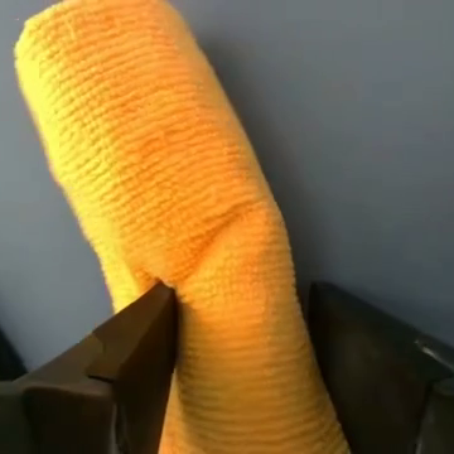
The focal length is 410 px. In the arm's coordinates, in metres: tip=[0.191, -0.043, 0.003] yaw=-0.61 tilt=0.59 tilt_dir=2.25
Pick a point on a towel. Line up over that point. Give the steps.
Towel: at (174, 240)
Going straight down, the gripper lands at: (241, 301)
Error right in the image ≈ -0.006 m
Error up in the image ≈ 0.020 m
Image right, in the arm's axes = (cos(yaw), sin(yaw)) = (cos(-0.61), sin(-0.61)) = (0.820, -0.573)
Image up, in the arm's axes = (-sin(yaw), cos(yaw)) = (0.573, 0.820)
Move = error right × image right + error up × image up = -0.006 × (0.820, -0.573) + 0.020 × (0.573, 0.820) = (0.007, 0.020) m
Target = tip + move = (0.191, -0.043) + (0.007, 0.020) = (0.198, -0.023) m
Distance to move = √(0.007² + 0.020²) = 0.021 m
Lined up to begin with (within 0.02 m)? 0.021 ≥ 0.02, so no
